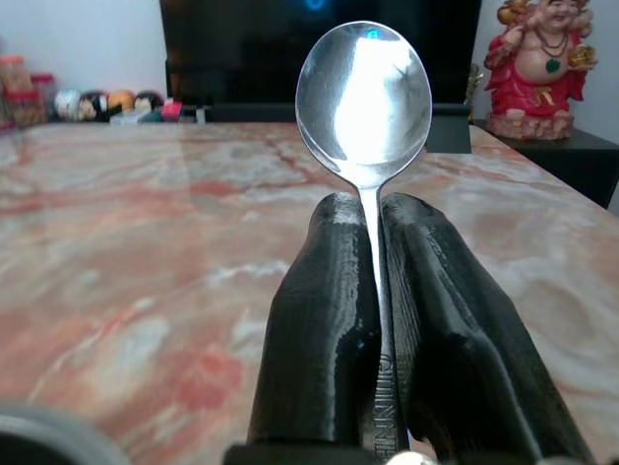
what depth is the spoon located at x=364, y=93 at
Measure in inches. 4.5in
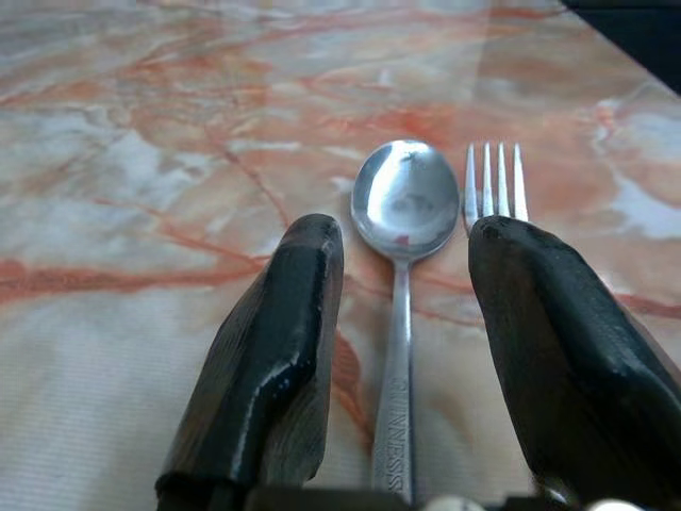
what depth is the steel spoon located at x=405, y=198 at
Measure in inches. 5.8in
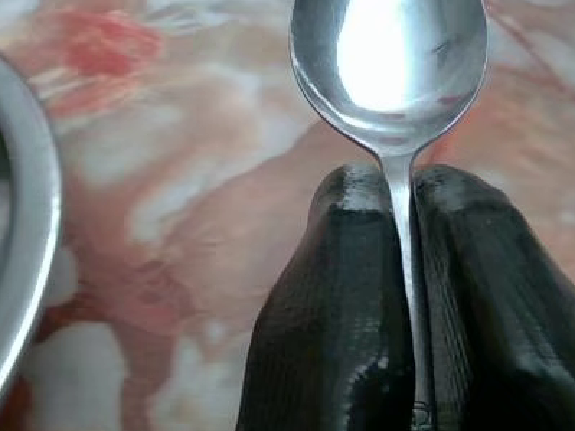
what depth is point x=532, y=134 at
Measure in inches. 7.9in
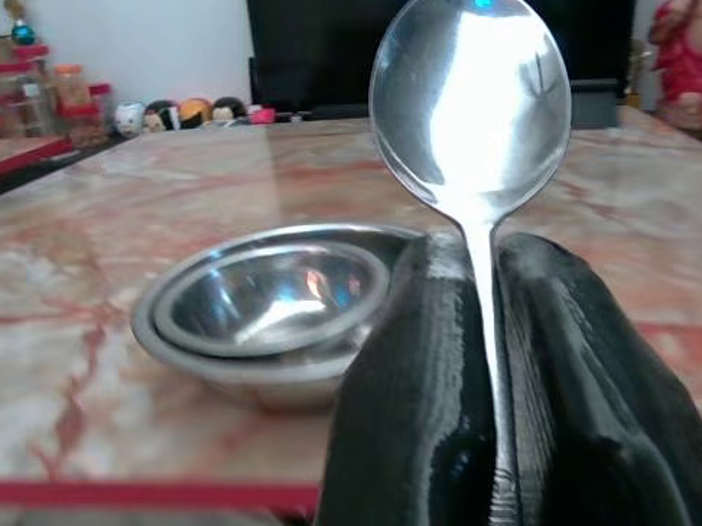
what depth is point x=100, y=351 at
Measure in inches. 13.4in
